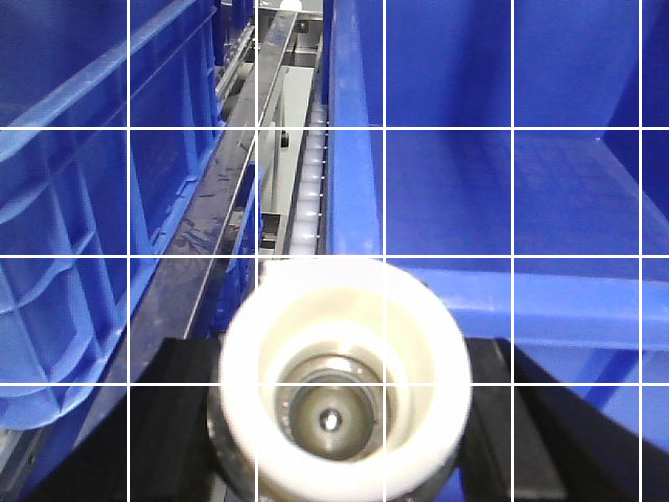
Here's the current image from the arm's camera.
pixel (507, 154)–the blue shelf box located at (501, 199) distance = 8.3 centimeters
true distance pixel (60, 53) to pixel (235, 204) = 26.8 centimeters
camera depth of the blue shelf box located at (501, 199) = 50.9 centimeters
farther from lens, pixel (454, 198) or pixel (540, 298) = pixel (454, 198)
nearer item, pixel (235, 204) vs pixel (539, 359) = pixel (539, 359)
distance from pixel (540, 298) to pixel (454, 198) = 34.8 centimeters
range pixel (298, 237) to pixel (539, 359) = 26.7 centimeters
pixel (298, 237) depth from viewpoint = 42.6 centimeters
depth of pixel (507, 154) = 56.7 centimeters
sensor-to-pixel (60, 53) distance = 54.5 centimeters
